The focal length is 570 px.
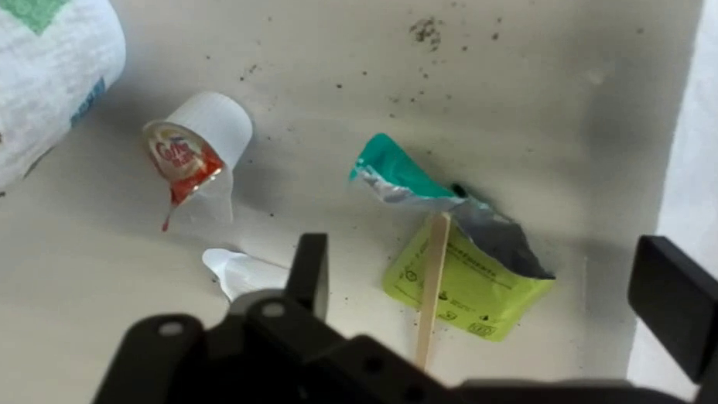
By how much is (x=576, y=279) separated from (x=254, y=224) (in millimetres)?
139

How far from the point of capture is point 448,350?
0.902 feet

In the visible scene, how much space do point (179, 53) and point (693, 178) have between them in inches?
7.10

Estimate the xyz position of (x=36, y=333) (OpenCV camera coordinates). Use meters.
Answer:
(-0.227, 0.093, 0.407)

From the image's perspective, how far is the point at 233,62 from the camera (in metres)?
0.20

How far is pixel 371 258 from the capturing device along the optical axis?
9.78 inches

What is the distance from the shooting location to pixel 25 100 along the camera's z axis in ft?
0.55

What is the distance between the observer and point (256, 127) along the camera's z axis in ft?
0.72

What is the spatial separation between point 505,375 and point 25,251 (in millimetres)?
280

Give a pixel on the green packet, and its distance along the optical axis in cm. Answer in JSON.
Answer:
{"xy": [475, 292], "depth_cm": 22.6}

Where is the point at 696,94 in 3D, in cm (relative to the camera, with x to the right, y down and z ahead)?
(9.7, -3.1, 16.1)

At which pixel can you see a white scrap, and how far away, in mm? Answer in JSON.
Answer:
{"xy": [243, 272], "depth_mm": 259}

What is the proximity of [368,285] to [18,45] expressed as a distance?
163mm

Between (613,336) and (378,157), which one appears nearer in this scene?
(378,157)

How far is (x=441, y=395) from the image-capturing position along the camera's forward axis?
8.4 centimetres

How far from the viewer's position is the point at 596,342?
24.0cm

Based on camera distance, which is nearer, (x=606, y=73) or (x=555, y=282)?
(x=606, y=73)

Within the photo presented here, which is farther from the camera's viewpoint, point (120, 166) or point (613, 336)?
point (120, 166)

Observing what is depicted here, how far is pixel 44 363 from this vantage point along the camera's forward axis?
435mm
